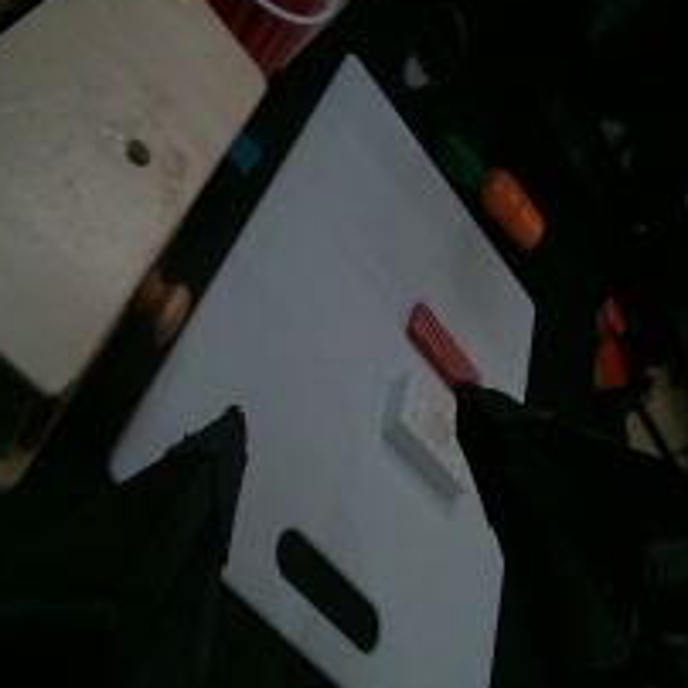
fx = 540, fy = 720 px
Which one's further back, the salmon @ (x=444, y=342) or the board @ (x=315, y=338)? Answer in a sentence.
=> The farther one is the salmon.
How far away from the viewer does the spot at (x=280, y=522) sit? [inches] Roughly is fine. Answer in a sentence.
=> It's roughly 12 inches from the lens.
Identify whichever of the rice @ (x=424, y=434) and the spot at (x=607, y=124) lies farther from the camera. Answer in a sentence.
=> The spot at (x=607, y=124) is the farther one.
Need depth of the spot at (x=481, y=621) from the camera. [inches] Roughly is fine. Tell me briefly.
=> 15 inches.
Need to know if the spot at (x=386, y=15) is further from the camera than the spot at (x=352, y=206).
=> Yes.
What's the distance to the spot at (x=32, y=287) from the camera position? [inches] Roughly is fine. Answer in a sentence.
=> The camera is 6 inches from the spot at (x=32, y=287).
Measure the straight-line distance from the spot at (x=481, y=621) to the rice @ (x=424, y=434). [inches] Roughly is fine. Tell me briefly.
=> Best guess: 4 inches.
